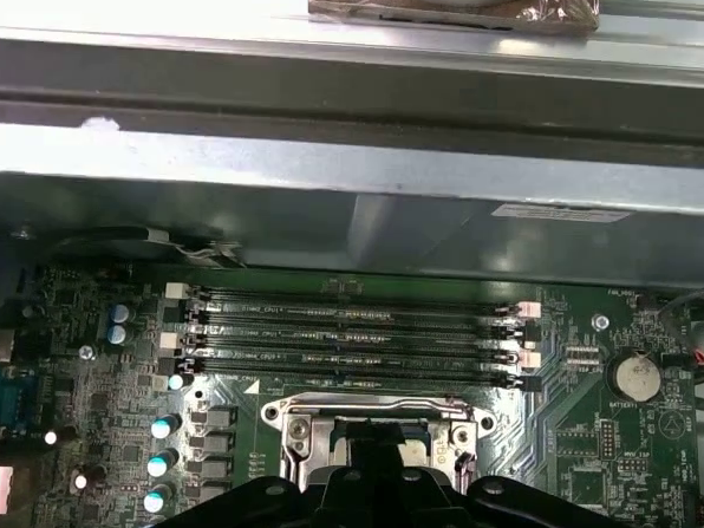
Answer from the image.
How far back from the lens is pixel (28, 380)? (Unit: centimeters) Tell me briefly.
Close to 20.0 cm.
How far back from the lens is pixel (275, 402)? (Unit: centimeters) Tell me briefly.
Close to 20.5 cm.
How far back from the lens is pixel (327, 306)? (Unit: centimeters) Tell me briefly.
Close to 21.1 cm.
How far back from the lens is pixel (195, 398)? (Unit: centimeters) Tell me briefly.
Close to 20.5 cm.
